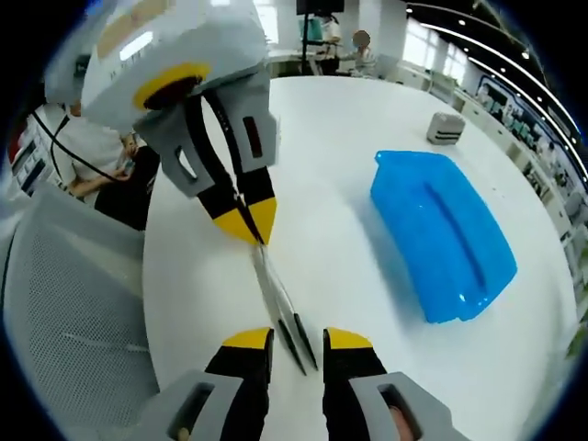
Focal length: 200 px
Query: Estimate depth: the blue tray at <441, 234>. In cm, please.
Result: Roughly 17.5 cm from the viewpoint.
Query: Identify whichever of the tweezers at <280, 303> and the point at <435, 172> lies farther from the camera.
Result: That would be the point at <435, 172>.
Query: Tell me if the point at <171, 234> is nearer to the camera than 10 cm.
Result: no
